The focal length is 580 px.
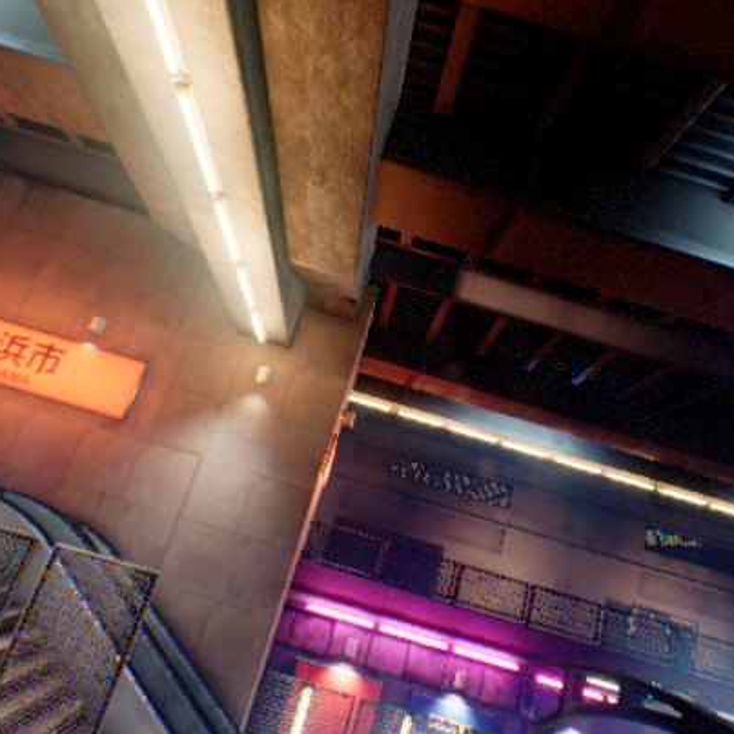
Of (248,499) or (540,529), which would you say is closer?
(248,499)

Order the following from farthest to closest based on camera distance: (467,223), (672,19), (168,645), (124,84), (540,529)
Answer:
(540,529) → (168,645) → (467,223) → (124,84) → (672,19)

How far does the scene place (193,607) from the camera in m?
14.6

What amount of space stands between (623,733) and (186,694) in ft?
45.4

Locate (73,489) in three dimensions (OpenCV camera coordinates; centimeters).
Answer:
(-719, 294, 1513)

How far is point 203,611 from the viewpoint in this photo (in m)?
14.6

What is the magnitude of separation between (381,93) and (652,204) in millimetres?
5360

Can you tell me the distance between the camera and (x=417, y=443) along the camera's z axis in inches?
1619

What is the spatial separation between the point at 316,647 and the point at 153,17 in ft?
57.2

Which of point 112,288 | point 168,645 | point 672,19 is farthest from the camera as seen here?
point 112,288

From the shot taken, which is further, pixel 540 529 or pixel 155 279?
pixel 540 529

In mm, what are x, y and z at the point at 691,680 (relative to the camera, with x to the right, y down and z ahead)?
(10324, 9848, 18894)

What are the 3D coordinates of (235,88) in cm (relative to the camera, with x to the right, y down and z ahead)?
(-149, -320, 649)

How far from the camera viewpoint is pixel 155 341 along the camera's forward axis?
638 inches

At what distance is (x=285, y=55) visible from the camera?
21.7 ft

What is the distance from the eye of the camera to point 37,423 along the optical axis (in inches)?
609

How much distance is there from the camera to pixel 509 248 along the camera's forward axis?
35.4 ft

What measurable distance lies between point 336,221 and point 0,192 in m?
12.5

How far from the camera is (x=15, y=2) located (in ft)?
31.8

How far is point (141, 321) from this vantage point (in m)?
16.3

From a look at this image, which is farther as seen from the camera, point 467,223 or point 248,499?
point 248,499

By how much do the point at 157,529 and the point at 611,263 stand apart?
12.1m

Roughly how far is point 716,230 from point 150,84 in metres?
9.02
